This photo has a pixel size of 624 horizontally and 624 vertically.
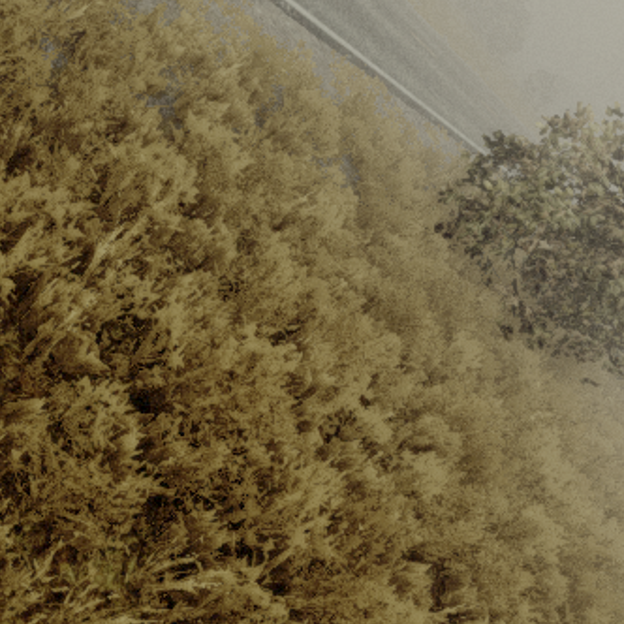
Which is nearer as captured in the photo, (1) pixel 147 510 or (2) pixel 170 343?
(1) pixel 147 510

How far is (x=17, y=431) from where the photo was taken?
2727 millimetres

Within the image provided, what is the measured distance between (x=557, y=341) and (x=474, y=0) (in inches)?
1343

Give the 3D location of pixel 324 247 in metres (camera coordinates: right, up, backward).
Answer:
(0.10, 0.64, -5.77)

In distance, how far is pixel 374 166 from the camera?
27.4 ft

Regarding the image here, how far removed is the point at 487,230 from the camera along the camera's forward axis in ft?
30.9

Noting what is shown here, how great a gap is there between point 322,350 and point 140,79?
258 cm

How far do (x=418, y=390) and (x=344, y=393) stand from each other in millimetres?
1638

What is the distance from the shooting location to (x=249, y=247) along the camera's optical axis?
5535 millimetres

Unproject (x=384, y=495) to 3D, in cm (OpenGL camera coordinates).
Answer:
(54, -142, -494)

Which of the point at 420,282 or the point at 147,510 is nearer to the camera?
the point at 147,510

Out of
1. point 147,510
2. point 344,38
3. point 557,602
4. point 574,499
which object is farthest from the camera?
point 344,38

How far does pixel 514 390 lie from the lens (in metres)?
8.19

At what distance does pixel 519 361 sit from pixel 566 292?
6.37 ft

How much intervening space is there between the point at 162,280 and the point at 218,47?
3759mm

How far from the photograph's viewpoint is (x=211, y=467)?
3.41 metres

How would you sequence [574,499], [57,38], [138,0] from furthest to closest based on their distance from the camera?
[574,499], [138,0], [57,38]

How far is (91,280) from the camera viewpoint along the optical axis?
3583mm

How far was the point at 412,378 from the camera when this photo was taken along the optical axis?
21.6 feet

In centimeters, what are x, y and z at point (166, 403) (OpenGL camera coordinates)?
(-91, -56, -370)

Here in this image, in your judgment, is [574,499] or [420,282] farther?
[574,499]

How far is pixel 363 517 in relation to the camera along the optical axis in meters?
4.22

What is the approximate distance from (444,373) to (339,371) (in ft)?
8.32
